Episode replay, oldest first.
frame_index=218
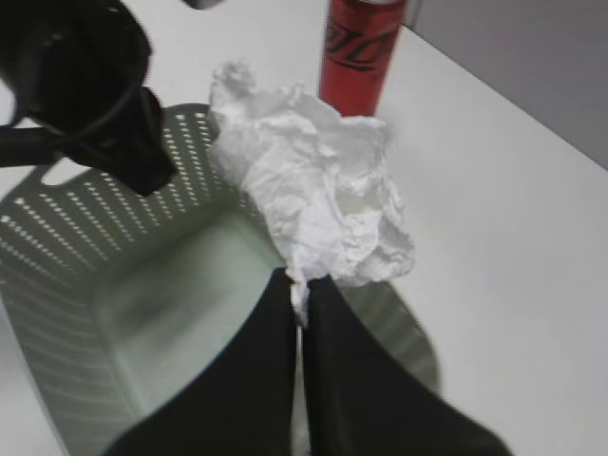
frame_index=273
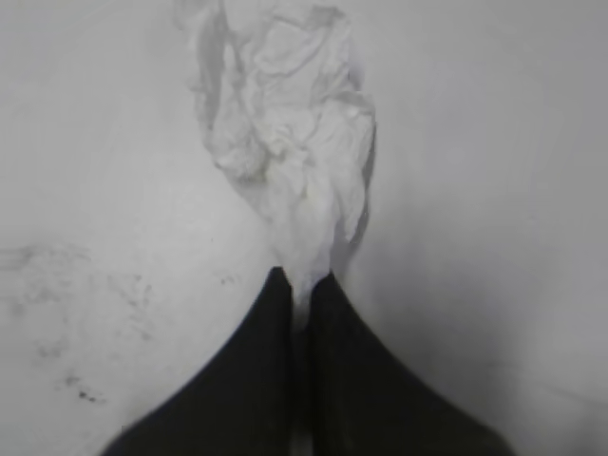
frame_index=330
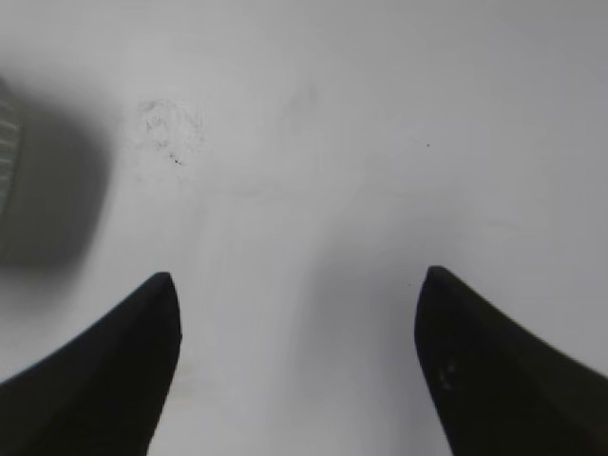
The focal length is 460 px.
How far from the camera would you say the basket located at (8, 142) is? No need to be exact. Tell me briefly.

It's roughly 340 millimeters from the lens.

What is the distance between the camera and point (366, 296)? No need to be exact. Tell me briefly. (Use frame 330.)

365 millimeters, roughly.

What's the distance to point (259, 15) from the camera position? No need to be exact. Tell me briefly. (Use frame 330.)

Around 350 millimeters.

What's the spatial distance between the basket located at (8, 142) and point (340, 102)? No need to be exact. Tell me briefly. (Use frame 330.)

About 245 millimeters apart.

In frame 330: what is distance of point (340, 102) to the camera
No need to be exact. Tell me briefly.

Maybe 358 millimeters.

